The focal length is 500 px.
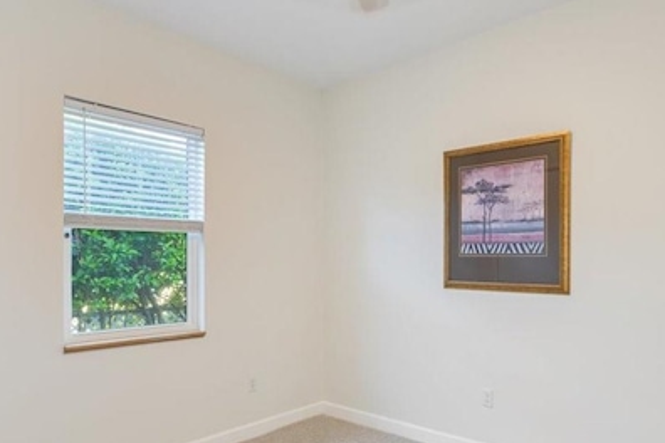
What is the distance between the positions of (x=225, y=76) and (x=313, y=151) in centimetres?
88

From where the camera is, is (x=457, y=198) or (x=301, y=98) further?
(x=301, y=98)

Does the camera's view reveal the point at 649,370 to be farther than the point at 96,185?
No

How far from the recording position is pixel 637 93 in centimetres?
243

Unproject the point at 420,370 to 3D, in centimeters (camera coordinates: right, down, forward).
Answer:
(61, 102, 327)

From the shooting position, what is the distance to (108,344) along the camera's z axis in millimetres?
2787

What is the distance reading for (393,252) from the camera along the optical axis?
11.5 feet

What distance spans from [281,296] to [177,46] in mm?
1773

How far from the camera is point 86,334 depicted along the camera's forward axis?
110 inches

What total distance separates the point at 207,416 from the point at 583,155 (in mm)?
2756

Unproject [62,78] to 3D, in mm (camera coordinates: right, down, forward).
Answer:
(-1357, -713, 2747)

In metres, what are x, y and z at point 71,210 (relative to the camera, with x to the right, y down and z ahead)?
(-1.35, -0.04, 2.75)

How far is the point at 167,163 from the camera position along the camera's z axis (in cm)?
315

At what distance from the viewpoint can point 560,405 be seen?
8.43 ft

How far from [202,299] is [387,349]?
132 centimetres

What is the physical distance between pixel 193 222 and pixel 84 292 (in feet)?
2.45

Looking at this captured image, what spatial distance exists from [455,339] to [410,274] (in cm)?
55

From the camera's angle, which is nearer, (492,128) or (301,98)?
(492,128)

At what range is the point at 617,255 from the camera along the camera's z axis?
7.97 feet

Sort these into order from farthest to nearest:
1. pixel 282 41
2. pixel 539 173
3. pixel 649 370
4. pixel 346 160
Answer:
pixel 346 160 > pixel 282 41 > pixel 539 173 > pixel 649 370

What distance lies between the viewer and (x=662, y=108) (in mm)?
2340

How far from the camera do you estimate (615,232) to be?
2446 millimetres

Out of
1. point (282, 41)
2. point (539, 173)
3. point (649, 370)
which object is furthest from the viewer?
point (282, 41)
